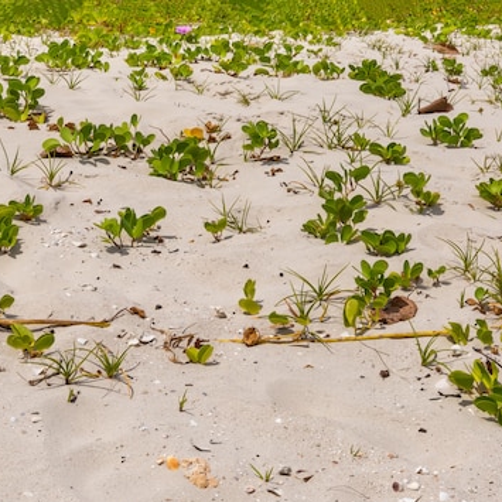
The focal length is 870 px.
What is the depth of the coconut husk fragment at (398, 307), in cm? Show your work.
Edges: (381, 311), (417, 311)
Real span: about 15.8 cm
Apparent span = 417 - 381 = 36 px
Distance from the camera = focal length * real span / apparent span = 870 * 15.8 / 36 = 381.8 cm
